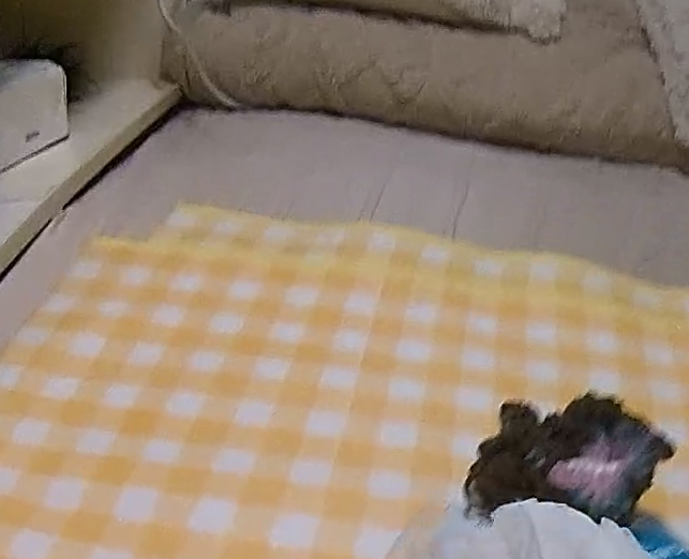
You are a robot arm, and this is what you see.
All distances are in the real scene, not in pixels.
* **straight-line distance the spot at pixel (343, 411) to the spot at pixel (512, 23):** 0.561 m
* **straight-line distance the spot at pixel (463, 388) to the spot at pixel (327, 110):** 0.467 m
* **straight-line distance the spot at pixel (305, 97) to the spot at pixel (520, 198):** 0.269 m
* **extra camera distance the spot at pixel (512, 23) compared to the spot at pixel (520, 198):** 0.139 m
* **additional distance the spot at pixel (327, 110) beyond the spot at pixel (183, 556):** 0.507 m
